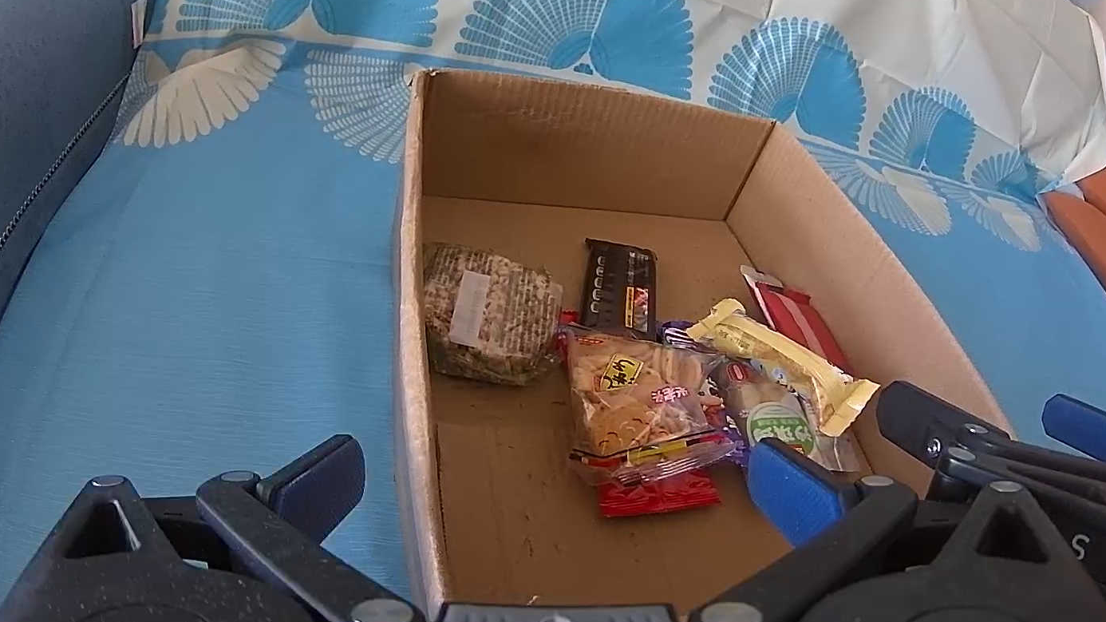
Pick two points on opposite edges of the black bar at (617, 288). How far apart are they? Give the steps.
True size ≈ 4.7 cm
Endpoints: (583, 286), (656, 292)
Size in pixels = sqrt((656 - 583)^2 + (292 - 286)^2) = 73 px
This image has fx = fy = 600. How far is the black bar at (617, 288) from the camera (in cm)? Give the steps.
Distance from the camera = focal length * true size / size in pixels = 600 * 4.7 / 73 = 38.6 cm
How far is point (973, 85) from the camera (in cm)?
75.5
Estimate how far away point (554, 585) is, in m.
0.25
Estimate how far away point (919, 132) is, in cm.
78.9
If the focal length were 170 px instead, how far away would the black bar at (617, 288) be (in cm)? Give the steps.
Distance from the camera = focal length * true size / size in pixels = 170 * 4.7 / 73 = 10.9 cm
